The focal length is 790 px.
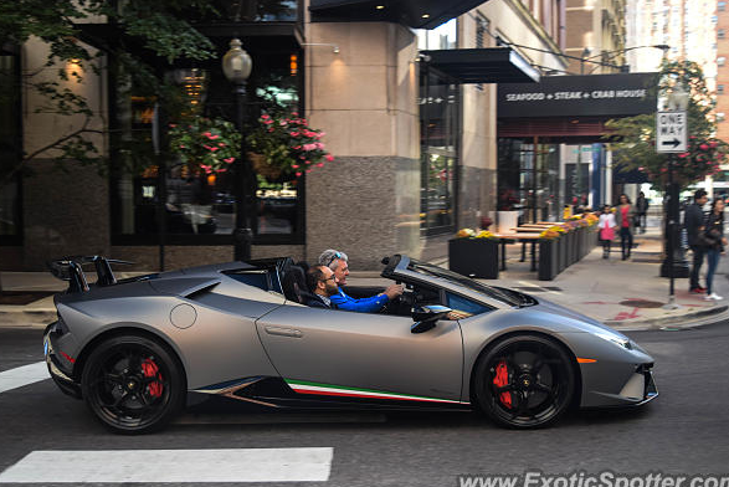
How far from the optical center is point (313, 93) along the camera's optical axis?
16449mm

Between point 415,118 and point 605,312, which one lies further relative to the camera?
point 415,118

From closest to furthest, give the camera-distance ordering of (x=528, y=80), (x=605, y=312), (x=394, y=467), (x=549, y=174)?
(x=394, y=467) < (x=605, y=312) < (x=528, y=80) < (x=549, y=174)

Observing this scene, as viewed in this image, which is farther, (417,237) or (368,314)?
(417,237)

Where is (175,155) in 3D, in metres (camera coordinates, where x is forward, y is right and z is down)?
(13.75, -3.30, -1.53)

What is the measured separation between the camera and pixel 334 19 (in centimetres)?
1645

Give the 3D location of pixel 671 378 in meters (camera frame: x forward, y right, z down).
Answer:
(7.29, 2.84, 1.25)

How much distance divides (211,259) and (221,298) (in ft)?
35.9

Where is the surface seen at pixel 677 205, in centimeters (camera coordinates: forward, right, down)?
(1434, 569, -69)

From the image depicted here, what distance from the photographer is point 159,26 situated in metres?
12.2

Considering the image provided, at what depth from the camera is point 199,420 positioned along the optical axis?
19.2 feet

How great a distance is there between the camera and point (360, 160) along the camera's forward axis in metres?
16.5

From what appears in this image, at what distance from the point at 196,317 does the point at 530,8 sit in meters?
30.6

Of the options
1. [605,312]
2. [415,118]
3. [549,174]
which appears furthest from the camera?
[549,174]

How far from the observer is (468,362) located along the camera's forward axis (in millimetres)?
5351

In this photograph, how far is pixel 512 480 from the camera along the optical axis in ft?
14.7

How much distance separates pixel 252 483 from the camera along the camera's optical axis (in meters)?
4.48

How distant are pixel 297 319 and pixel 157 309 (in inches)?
38.7

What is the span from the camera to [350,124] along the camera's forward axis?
16510mm

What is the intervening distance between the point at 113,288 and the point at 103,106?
11210 millimetres

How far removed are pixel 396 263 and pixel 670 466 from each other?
2.35 metres

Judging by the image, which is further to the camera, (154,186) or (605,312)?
(154,186)

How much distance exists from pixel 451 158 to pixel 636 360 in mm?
16199
